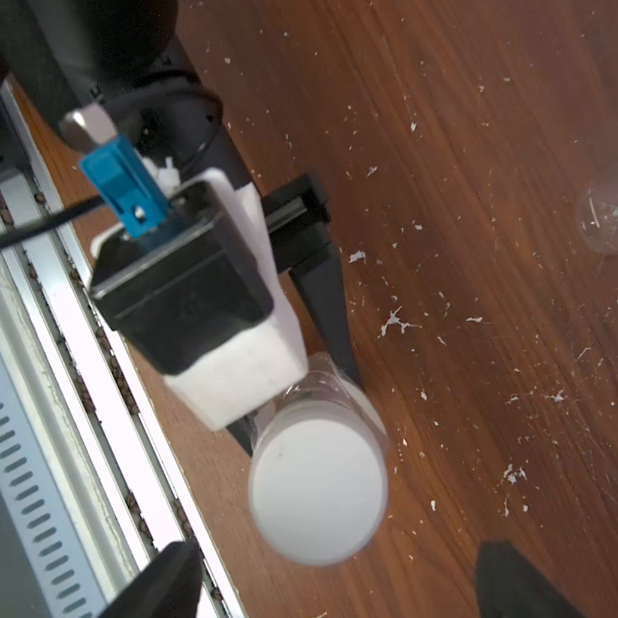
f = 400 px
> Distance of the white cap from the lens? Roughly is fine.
roughly 11 centimeters
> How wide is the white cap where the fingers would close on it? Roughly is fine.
roughly 4 centimeters
